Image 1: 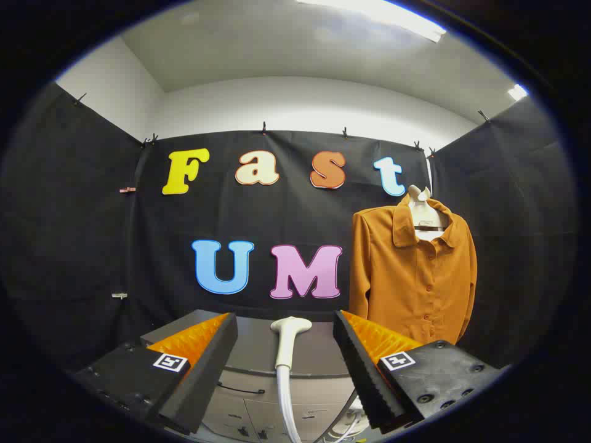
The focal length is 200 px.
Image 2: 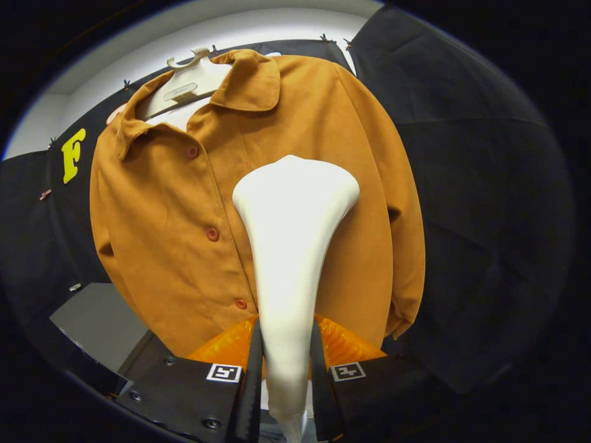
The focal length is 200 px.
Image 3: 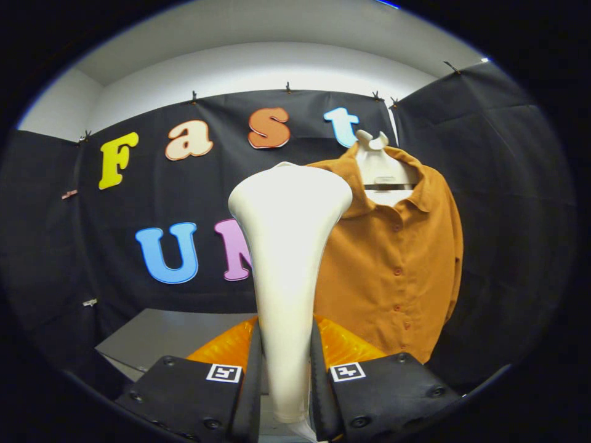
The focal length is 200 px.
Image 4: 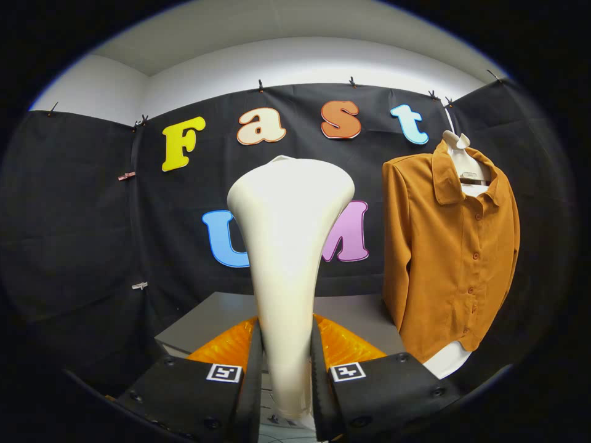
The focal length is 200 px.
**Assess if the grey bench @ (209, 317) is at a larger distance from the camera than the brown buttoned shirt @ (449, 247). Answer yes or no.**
Yes

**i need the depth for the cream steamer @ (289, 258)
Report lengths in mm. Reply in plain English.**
The depth is 115 millimetres.

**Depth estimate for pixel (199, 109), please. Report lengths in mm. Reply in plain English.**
It's roughly 870 millimetres from the lens.

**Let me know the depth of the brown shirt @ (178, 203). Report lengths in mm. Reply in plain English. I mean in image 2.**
It's 192 millimetres away.

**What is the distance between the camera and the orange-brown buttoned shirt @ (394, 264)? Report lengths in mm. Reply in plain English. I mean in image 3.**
About 364 millimetres.

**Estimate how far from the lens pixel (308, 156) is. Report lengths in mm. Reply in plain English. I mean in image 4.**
Maybe 893 millimetres.

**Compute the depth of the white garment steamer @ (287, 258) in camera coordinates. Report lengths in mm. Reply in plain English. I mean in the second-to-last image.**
Estimated at 115 millimetres.

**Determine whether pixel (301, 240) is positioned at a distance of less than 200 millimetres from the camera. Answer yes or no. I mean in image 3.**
Yes

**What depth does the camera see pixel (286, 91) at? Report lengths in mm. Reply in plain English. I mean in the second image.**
I'd say 171 millimetres.

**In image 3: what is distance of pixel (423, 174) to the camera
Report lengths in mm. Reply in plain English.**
Estimated at 357 millimetres.

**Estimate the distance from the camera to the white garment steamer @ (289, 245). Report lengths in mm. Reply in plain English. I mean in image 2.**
About 119 millimetres from the camera.

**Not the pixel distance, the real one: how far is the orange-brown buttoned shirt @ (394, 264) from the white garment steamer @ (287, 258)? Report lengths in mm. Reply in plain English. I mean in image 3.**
~330 millimetres

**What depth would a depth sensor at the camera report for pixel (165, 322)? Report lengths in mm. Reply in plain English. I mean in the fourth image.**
That's 952 millimetres.

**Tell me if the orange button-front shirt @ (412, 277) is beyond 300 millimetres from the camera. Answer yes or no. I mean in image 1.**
Yes

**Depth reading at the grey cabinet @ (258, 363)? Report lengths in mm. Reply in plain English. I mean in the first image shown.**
It's about 317 millimetres away.

